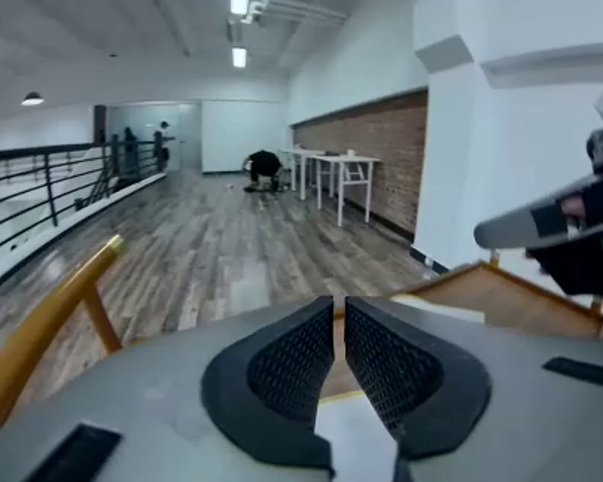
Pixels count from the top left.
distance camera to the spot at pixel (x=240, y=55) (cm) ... 369.3
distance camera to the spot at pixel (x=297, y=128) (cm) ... 522.6
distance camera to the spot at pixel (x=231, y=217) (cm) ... 279.2
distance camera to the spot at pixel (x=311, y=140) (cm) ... 430.1
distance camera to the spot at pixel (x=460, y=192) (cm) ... 117.7
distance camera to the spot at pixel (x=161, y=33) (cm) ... 308.4
